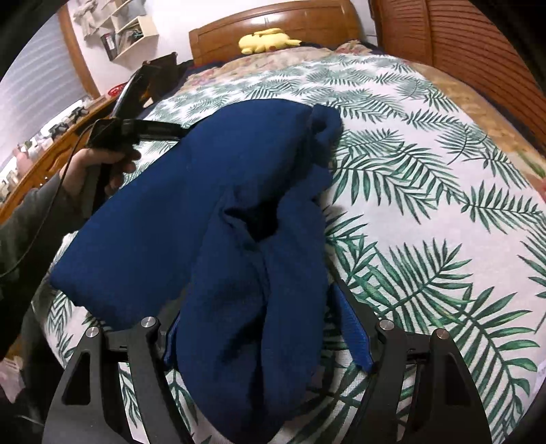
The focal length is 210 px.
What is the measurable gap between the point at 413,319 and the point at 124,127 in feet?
1.076

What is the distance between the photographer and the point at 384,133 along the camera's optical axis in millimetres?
237

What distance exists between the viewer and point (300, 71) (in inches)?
23.25

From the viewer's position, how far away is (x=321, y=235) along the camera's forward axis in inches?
4.86

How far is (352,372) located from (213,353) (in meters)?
0.067

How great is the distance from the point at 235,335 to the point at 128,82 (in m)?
0.304

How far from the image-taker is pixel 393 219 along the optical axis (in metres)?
0.144

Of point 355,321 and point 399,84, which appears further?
point 399,84

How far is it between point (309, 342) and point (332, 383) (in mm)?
30

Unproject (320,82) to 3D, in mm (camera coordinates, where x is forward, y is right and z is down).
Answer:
(435, 137, -370)

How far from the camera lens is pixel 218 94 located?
64.1cm

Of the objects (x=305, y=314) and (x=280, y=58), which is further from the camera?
(x=280, y=58)

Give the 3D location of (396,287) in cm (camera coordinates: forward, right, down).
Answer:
(10.7, 7.8, 3.7)

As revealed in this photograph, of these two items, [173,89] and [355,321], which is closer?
[355,321]

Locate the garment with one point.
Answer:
[212, 212]

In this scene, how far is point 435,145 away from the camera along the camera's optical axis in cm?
19.0

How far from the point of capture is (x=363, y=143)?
230 millimetres

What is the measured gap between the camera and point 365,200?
0.165 metres
